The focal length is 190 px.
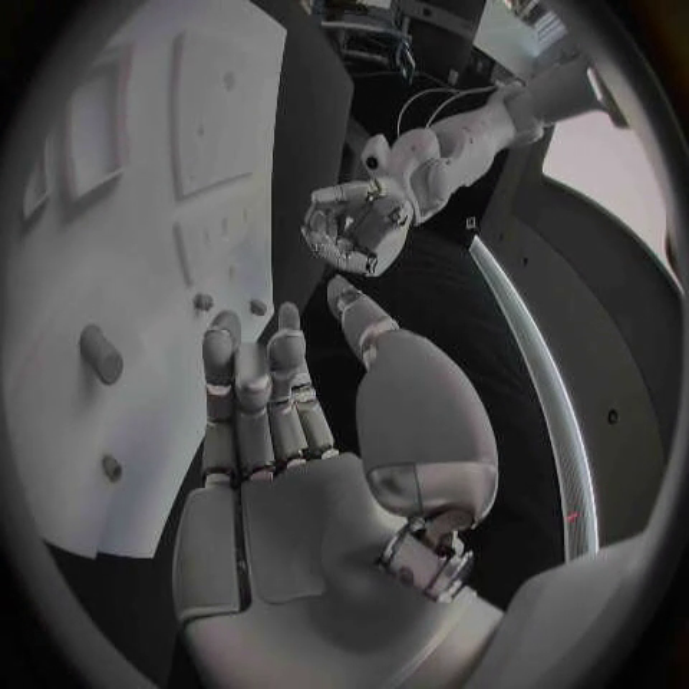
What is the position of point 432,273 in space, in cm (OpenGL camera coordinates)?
(85.8, 51.9, -162.9)

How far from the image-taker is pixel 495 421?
2.790ft

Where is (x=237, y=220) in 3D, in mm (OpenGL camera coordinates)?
(-119, 115, -189)

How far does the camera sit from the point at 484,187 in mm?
1917

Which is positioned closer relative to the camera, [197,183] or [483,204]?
[197,183]

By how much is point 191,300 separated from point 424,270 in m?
1.80

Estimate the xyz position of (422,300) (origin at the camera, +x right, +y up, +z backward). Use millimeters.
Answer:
(605, 250, -1329)

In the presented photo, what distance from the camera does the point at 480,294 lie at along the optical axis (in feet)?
5.48

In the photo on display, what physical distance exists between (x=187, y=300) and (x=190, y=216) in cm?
6.4

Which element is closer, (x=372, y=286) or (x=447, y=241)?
(x=372, y=286)

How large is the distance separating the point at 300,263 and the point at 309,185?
158 mm

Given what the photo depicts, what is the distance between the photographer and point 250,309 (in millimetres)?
279

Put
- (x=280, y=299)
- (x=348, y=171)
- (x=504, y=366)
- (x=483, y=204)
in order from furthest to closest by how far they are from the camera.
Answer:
(x=483, y=204), (x=504, y=366), (x=348, y=171), (x=280, y=299)

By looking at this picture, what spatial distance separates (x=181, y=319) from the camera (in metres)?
0.15

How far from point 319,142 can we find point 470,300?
1.73 m

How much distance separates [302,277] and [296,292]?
0.04m

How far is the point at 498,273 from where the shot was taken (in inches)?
69.56

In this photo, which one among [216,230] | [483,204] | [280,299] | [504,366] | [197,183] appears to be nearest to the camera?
[197,183]

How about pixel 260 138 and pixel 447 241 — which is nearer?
pixel 260 138

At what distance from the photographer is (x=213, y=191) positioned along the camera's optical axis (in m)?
0.14

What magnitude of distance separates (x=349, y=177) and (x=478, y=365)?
1173mm

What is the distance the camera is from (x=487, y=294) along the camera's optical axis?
172.8cm

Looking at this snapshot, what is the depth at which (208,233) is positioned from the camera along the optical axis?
0.15m
